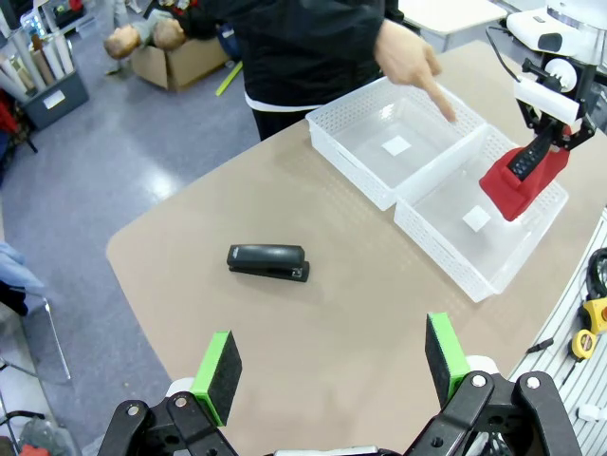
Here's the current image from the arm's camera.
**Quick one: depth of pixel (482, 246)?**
21.1 in.

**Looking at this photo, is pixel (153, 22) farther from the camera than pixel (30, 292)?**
Yes.

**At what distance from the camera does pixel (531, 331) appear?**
18.1 in.

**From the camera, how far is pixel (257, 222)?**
22.1 in.

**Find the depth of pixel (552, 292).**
19.4 in.

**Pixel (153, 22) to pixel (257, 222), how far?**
81.5 in.

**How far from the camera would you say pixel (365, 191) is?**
22.6 in.

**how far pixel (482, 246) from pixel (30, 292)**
73.5 in.

